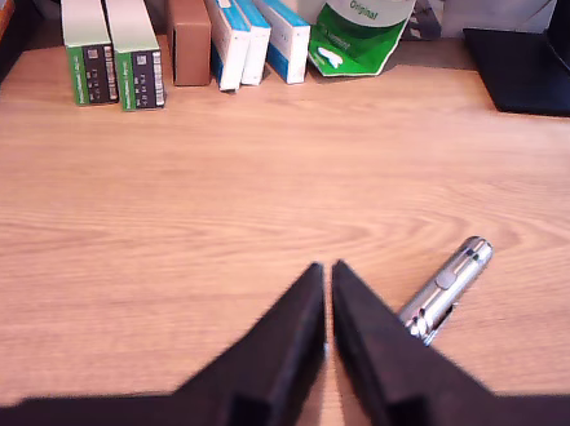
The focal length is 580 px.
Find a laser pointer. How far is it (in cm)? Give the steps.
Location: (447, 287)
Edges: (433, 275), (461, 295)
Size in the image = sqrt((461 - 433)^2 + (295 - 275)^2) = 34 px
Actual size ≈ 1.7 cm
Depth = focal length * actual size / size in the image = 580 * 1.7 / 34 = 29.0 cm
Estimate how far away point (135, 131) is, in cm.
41.9
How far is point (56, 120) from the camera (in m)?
0.42
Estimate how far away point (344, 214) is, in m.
0.36
